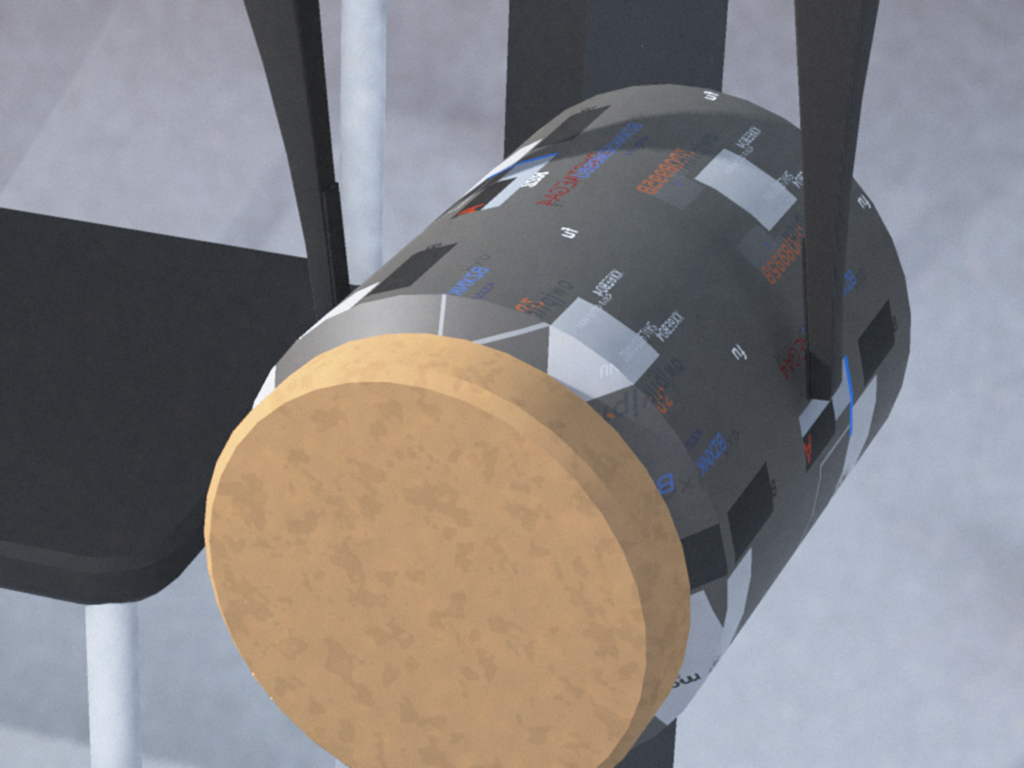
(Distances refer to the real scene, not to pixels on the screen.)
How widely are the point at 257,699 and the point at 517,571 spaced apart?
5.993 ft

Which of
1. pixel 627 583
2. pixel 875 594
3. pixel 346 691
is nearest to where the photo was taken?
pixel 627 583

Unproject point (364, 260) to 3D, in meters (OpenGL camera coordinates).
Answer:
(-0.095, 0.079, -1.812)

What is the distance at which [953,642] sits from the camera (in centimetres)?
233.3

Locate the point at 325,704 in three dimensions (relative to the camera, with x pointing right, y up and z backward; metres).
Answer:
(-0.029, -0.050, -0.444)

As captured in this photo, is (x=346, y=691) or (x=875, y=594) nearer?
(x=346, y=691)

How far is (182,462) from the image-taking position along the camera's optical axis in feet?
5.232

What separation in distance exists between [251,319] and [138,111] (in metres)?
1.636

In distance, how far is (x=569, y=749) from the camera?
0.428m

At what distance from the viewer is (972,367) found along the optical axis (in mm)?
2804

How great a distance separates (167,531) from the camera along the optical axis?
152.4cm

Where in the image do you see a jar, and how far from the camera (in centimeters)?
(552, 445), 40.6 centimeters

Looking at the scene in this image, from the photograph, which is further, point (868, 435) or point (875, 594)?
point (875, 594)

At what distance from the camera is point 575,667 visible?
42.0cm

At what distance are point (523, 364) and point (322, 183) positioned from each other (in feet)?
0.241

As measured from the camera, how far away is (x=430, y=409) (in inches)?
16.19

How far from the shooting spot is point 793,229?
47.3 cm

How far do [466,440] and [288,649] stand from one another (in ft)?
0.177
